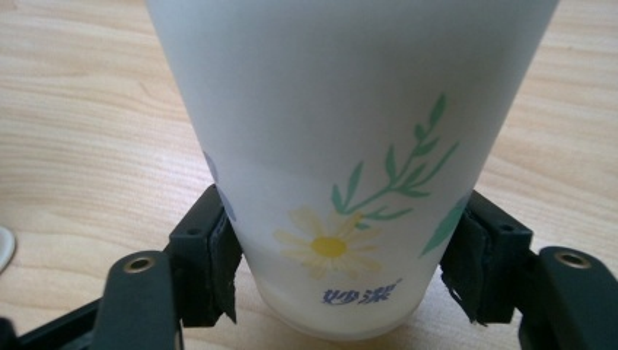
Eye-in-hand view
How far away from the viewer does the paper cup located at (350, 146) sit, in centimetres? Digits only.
4.3
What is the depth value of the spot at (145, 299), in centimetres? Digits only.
5.4
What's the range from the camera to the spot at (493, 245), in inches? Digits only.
2.6
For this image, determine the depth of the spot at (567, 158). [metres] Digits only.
0.153
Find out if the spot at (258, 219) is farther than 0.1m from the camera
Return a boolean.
False
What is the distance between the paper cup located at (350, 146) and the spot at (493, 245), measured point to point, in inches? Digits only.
1.8
